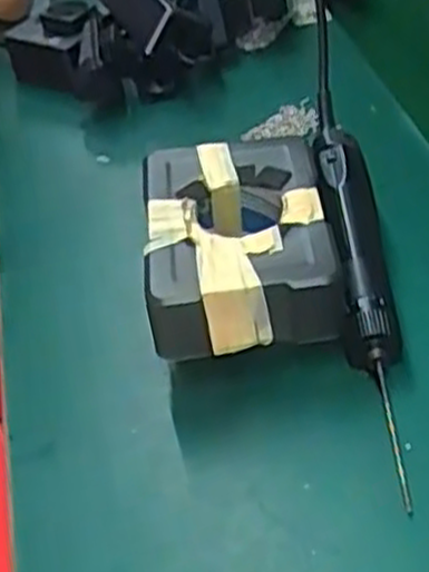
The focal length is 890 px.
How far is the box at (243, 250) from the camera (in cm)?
56.2
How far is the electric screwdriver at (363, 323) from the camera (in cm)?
55.4
